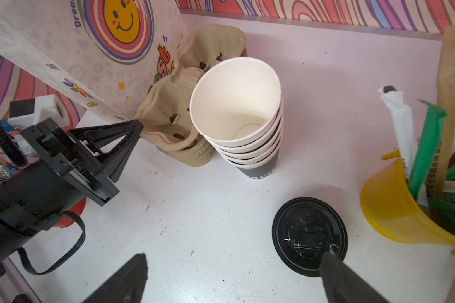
Q1. The black lid on the left side of the tool? Reply YES or NO.
A1. NO

Q2. how far ahead of the gripper tips is the black lid along its axis
A2. 13.1 cm

